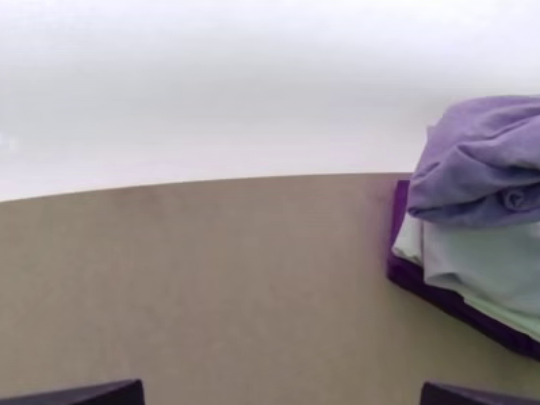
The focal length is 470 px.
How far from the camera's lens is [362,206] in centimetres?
56.0

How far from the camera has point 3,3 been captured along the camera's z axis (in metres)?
0.259

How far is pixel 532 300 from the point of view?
476 millimetres

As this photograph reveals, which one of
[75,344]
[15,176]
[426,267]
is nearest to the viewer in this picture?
[75,344]

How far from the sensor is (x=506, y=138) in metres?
0.378

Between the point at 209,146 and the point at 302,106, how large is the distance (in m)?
0.115

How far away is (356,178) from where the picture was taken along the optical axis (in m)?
0.587

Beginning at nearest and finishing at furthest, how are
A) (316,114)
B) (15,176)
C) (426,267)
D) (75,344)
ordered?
(75,344) < (15,176) < (426,267) < (316,114)

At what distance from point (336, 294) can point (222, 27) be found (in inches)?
10.99

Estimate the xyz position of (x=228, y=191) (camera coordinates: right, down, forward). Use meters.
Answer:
(-0.042, -0.011, 0.472)

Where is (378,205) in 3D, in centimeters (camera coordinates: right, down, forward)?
(13.6, 0.2, 57.8)

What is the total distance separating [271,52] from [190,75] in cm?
7.9

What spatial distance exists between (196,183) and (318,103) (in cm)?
17.5

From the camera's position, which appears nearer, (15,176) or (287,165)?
(15,176)

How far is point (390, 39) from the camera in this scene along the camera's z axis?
48.2 centimetres

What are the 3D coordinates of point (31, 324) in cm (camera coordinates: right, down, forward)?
(-18.0, 8.6, 31.0)

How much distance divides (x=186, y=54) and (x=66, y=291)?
219mm

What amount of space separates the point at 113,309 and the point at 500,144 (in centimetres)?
35.7

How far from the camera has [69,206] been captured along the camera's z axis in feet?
1.247

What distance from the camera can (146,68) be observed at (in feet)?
1.242

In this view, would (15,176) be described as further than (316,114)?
No

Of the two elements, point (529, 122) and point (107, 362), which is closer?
point (107, 362)

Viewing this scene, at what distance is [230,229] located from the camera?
1.472 ft
